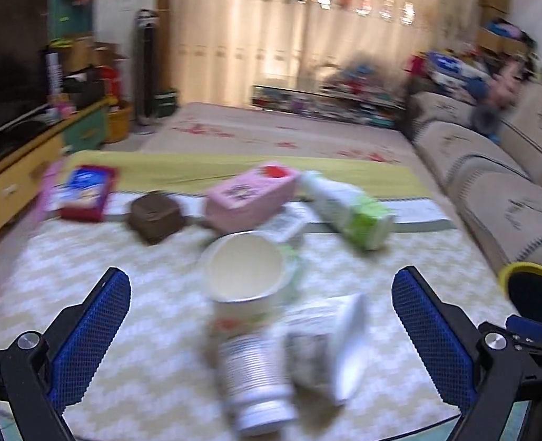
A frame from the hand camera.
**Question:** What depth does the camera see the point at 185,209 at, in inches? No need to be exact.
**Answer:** 17

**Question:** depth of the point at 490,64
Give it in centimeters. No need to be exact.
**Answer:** 199

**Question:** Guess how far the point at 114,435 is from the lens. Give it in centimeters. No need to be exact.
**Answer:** 19

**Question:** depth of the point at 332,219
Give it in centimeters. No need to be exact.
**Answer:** 43

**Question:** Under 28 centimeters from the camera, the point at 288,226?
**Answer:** no

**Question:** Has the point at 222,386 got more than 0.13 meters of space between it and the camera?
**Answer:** yes

